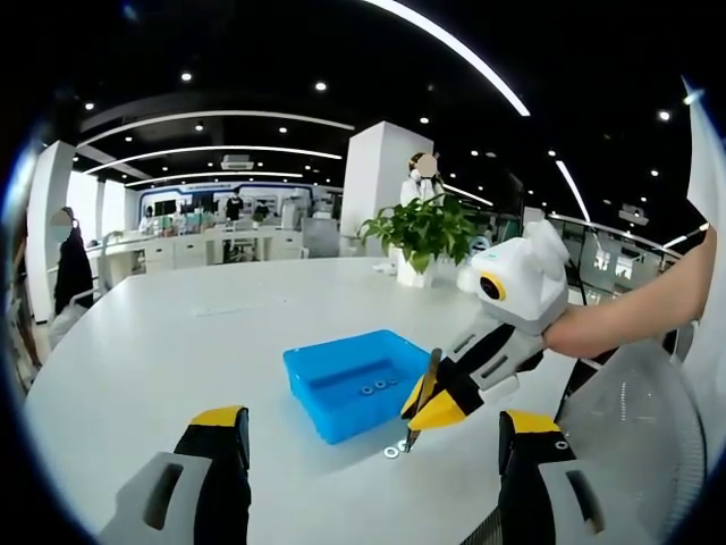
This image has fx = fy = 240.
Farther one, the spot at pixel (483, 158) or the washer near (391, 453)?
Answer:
the spot at pixel (483, 158)
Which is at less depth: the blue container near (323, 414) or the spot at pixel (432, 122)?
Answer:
the blue container near (323, 414)
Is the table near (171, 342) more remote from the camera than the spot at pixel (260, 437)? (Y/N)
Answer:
Y
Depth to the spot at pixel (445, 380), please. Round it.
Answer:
0.19 meters
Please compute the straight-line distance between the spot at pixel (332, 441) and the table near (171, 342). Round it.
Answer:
0.36 meters
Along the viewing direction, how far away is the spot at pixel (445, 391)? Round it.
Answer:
0.18 meters
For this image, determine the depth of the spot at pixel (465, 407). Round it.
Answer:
0.17 meters
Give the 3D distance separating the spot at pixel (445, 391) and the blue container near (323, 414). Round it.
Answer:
0.11 meters
